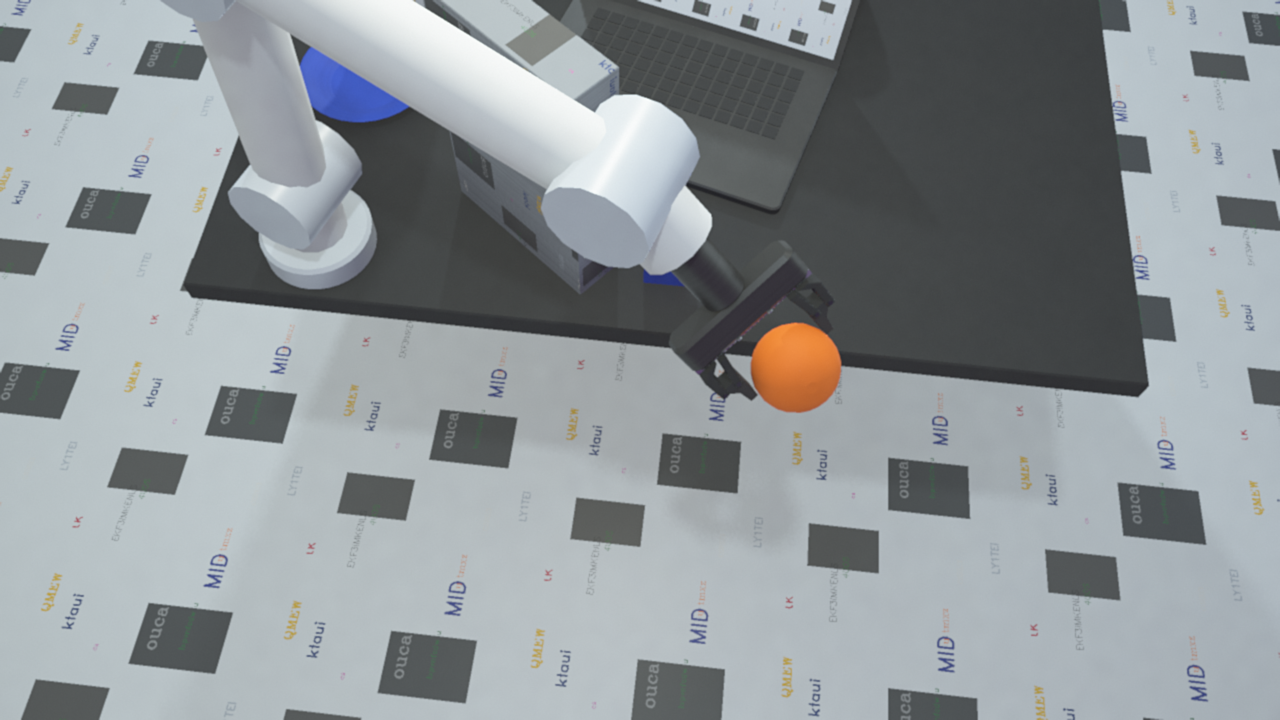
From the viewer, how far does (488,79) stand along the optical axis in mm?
781

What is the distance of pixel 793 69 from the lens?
127.4 cm

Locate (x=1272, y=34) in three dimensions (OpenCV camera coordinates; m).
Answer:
(1.370, -0.705, 2.354)

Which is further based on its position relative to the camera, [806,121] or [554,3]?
[554,3]

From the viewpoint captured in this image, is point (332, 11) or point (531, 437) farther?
point (531, 437)

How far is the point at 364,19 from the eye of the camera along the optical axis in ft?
2.534

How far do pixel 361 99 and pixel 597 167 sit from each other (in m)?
0.580

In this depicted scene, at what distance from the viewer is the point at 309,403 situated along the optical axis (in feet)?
6.184

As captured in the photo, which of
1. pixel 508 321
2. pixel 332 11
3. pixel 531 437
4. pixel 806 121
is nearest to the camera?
pixel 332 11

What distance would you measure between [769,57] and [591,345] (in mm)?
782

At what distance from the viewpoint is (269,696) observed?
164.8 centimetres

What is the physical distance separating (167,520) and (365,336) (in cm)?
44.9

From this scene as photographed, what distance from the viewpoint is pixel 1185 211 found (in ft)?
6.956

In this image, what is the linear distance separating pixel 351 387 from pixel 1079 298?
123.4 cm

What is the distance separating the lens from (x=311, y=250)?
110.9 cm

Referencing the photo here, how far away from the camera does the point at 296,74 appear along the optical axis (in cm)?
92.3

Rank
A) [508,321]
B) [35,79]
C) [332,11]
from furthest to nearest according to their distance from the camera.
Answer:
[35,79] → [508,321] → [332,11]

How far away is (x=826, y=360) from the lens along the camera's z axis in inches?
35.91

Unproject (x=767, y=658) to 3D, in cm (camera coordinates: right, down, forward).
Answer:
(19.8, 46.4, 168.9)

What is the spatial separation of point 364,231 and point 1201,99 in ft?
6.195

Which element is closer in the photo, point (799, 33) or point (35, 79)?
point (799, 33)

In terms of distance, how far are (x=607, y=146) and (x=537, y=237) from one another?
344 millimetres

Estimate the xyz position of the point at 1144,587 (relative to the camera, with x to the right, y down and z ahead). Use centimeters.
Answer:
(81.5, 36.7, 175.6)
